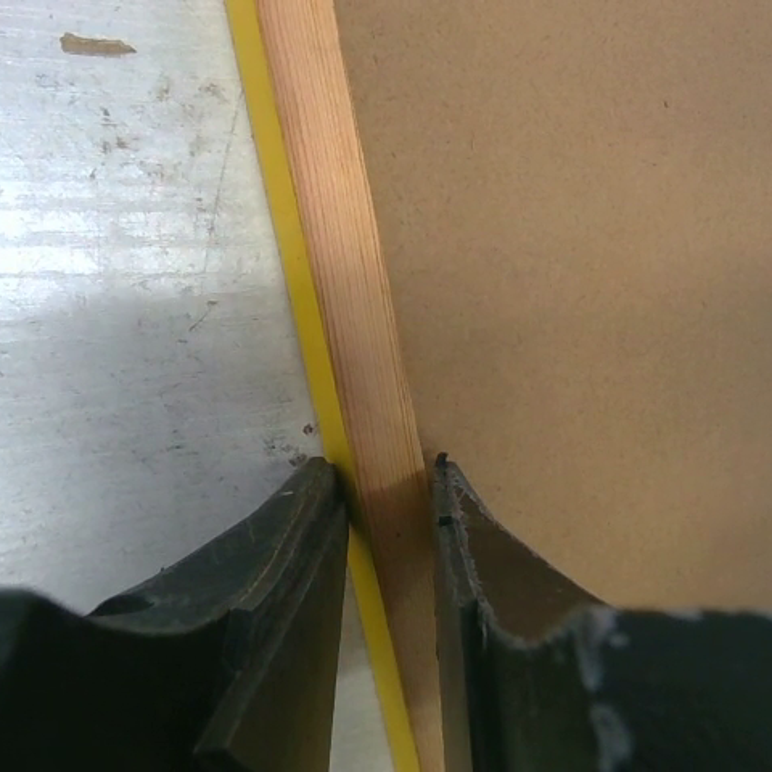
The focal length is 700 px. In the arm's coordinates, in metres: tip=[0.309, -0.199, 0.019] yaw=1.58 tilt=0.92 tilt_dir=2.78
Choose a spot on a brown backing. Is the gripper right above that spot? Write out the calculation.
Brown backing: pixel (737, 213)
Where the gripper would land: (385, 473)
Error right in the image ≈ 0.098 m
Error up in the image ≈ 0.063 m
Image right, in the arm's axes = (cos(yaw), sin(yaw)) = (cos(1.58), sin(1.58)) = (-0.009, 1.000)
Image up, in the arm's axes = (-sin(yaw), cos(yaw)) = (-1.000, -0.009)
Move = error right × image right + error up × image up = 0.098 × (-0.009, 1.000) + 0.063 × (-1.000, -0.009) = (-0.064, 0.097) m
Target = tip + move = (0.309, -0.199) + (-0.064, 0.097) = (0.245, -0.102) m
Length of the move = √((-0.064)² + 0.097²) = 0.116 m
Lined up (within 0.02 m)? 0.116 ≥ 0.02, so no
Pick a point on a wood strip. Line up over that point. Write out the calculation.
Wood strip: pixel (306, 71)
Where the gripper would land: (385, 473)
Error right in the image ≈ -0.019 m
Error up in the image ≈ 0.078 m
Image right, in the arm's axes = (cos(yaw), sin(yaw)) = (cos(1.58), sin(1.58)) = (-0.009, 1.000)
Image up, in the arm's axes = (-sin(yaw), cos(yaw)) = (-1.000, -0.009)
Move = error right × image right + error up × image up = -0.019 × (-0.009, 1.000) + 0.078 × (-1.000, -0.009) = (-0.078, -0.020) m
Target = tip + move = (0.309, -0.199) + (-0.078, -0.020) = (0.231, -0.219) m
Length of the move = √((-0.078)² + (-0.020)²) = 0.081 m
Already lined up (within 0.02 m)? 0.081 ≥ 0.02, so no
